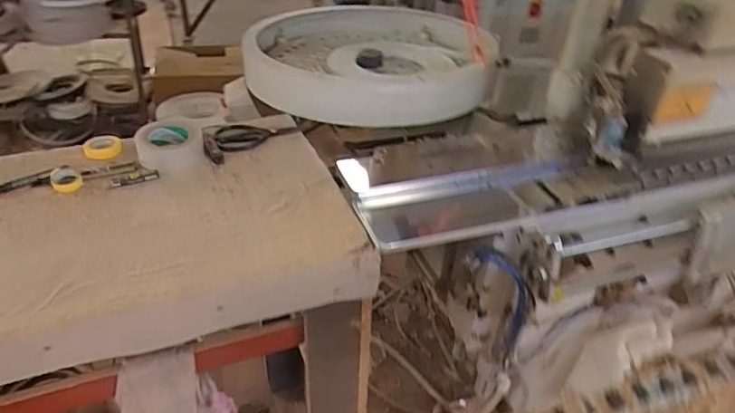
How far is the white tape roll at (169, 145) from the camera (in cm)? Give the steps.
Edge pixels: (134, 144), (203, 144)
Actual span ≈ 12.8 cm
Apparent span = 203 − 134 = 69 px
Focal length ≈ 550 px
Distance from the camera = focal length × actual span / apparent span = 550 × 12.8 / 69 = 102.0 cm
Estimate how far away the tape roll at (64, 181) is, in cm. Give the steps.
Edge pixels: (49, 181), (83, 181)
Actual span ≈ 5.9 cm
Apparent span = 83 − 49 = 34 px
Distance from the camera = focal length × actual span / apparent span = 550 × 5.9 / 34 = 95.4 cm
